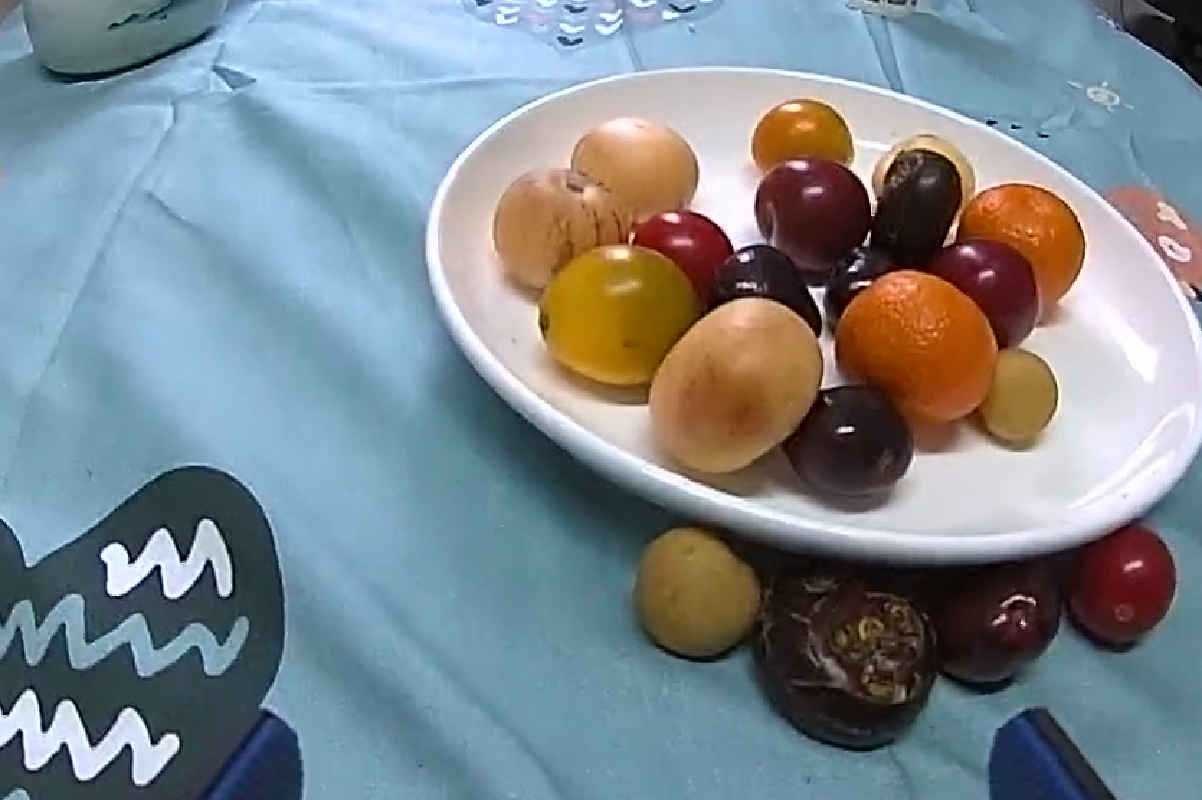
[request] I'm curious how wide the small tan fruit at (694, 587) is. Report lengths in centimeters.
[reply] 2.8 centimeters.
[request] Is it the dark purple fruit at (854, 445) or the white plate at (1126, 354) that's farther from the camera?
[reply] The white plate.
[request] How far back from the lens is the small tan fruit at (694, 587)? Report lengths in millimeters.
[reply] 189 millimeters.
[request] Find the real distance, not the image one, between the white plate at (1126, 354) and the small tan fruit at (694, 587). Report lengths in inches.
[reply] 7.5 inches.
